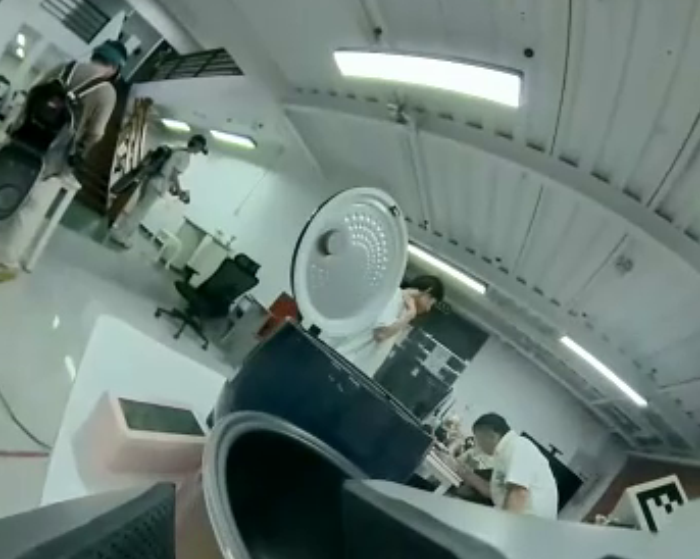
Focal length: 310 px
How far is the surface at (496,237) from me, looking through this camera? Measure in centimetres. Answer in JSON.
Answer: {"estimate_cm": 348}
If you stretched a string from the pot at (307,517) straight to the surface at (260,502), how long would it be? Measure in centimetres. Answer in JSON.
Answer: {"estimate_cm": 5}
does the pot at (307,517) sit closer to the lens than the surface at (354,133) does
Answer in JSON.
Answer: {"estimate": true}
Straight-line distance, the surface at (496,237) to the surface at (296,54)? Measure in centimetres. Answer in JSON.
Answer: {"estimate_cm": 275}
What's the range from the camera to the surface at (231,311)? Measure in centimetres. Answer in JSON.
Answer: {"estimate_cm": 335}
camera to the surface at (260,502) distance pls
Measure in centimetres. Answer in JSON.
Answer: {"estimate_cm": 21}
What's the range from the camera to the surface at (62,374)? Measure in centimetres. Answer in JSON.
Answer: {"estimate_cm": 101}
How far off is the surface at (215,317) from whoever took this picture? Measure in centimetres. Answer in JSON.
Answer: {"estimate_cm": 300}
